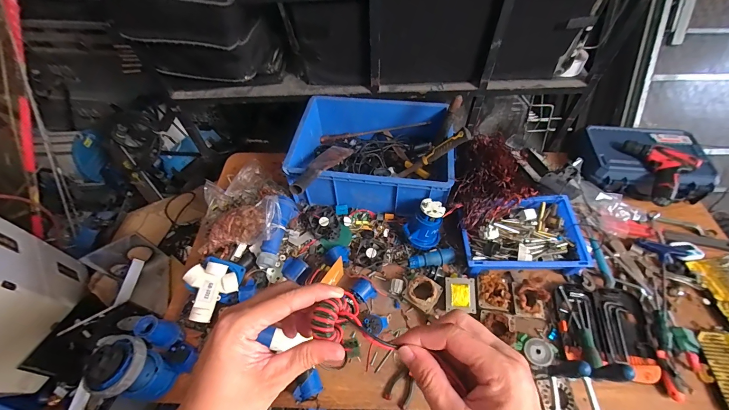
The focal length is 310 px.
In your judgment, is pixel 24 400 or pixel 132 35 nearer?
pixel 132 35

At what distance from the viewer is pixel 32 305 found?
918mm

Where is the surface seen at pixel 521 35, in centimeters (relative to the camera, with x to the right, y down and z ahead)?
(48.3, -52.0, 95.5)

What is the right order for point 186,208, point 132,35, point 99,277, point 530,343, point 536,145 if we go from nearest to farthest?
point 530,343, point 132,35, point 99,277, point 186,208, point 536,145

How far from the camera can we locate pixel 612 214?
3.078 feet

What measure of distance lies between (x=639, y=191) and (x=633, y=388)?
0.553 meters

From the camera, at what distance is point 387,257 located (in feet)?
3.013

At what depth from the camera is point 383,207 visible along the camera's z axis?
3.187ft

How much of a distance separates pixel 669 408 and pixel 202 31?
1.471m

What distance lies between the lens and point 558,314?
79.9cm

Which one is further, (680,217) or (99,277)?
(99,277)

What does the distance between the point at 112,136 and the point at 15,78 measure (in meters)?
0.386

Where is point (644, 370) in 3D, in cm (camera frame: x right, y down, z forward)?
(65.3, 38.7, 72.6)

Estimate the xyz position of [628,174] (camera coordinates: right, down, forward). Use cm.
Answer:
(81.6, -9.3, 96.2)

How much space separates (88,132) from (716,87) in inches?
129.93

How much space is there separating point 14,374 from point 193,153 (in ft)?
3.342

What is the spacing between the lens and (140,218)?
1.328m

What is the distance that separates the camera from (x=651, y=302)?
80.7cm

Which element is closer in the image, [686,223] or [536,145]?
[686,223]

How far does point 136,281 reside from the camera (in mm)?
1169

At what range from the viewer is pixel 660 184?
0.902m

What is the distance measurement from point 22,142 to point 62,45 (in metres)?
0.620

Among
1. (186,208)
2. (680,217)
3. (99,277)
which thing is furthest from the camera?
(186,208)
